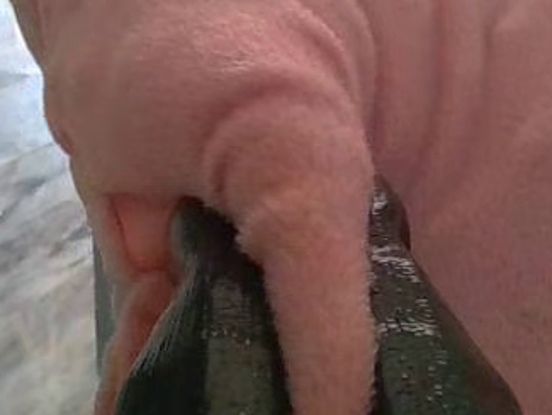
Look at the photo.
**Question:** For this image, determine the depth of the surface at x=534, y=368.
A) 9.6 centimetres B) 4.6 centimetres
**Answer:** A

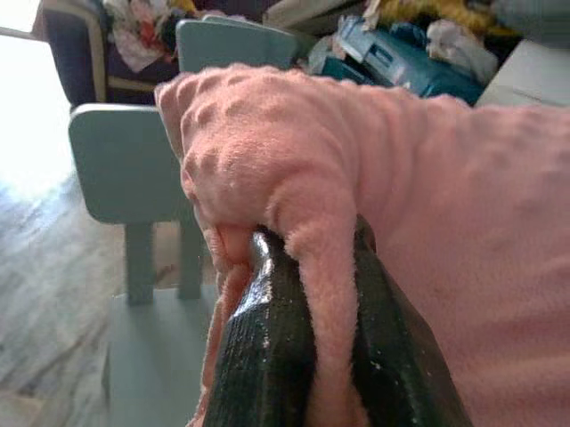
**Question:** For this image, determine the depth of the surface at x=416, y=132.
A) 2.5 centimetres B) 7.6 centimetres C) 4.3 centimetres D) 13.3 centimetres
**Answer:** D

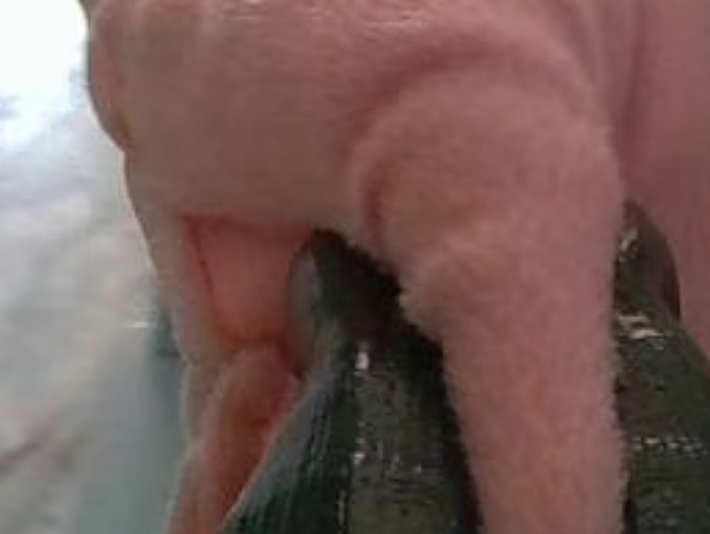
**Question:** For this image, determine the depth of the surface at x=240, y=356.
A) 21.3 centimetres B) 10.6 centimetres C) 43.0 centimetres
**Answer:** B

